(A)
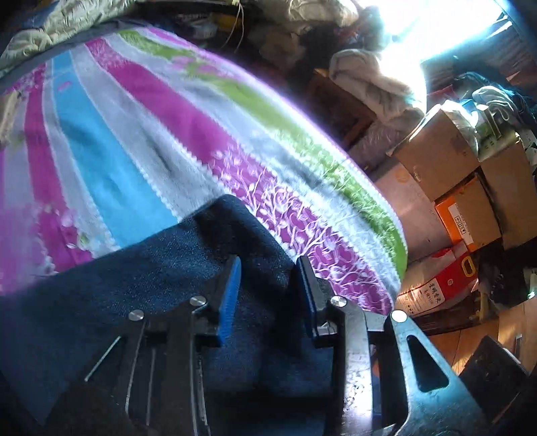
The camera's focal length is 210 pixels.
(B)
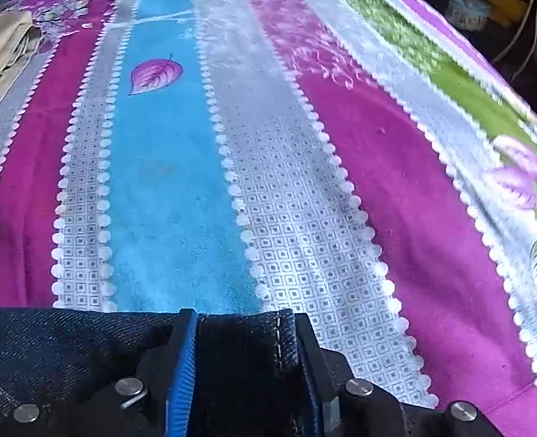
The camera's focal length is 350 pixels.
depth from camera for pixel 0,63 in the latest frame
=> About 20.3 cm
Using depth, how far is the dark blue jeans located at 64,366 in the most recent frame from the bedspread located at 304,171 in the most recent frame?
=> About 12.8 cm
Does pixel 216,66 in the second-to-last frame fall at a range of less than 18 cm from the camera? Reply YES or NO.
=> NO
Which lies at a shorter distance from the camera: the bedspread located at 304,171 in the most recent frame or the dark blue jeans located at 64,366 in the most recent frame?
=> The dark blue jeans
